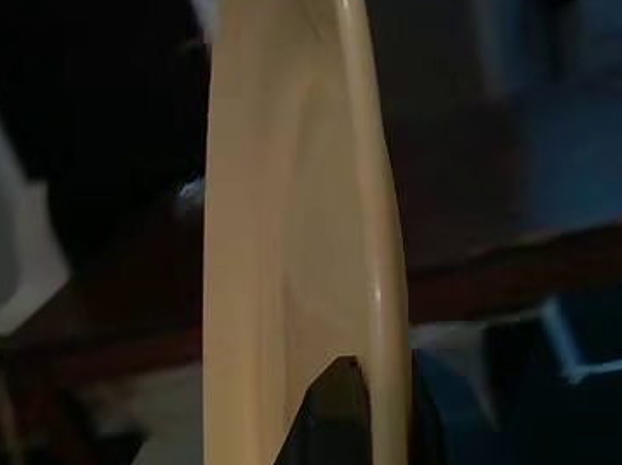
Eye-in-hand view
From the camera, how far is the spot at (221,262)? In centimeters, please. Just the number.
21.1
Need depth of the spot at (226,429) from the camera. In centimeters, please. Just the number.
20.4
depth of the spot at (494,278)
In centimeters, please. Just the number.
62.7
Depth of the spot at (19,335) minus depth of the spot at (271,365)? In centimeters, please. Just the number.
63.5
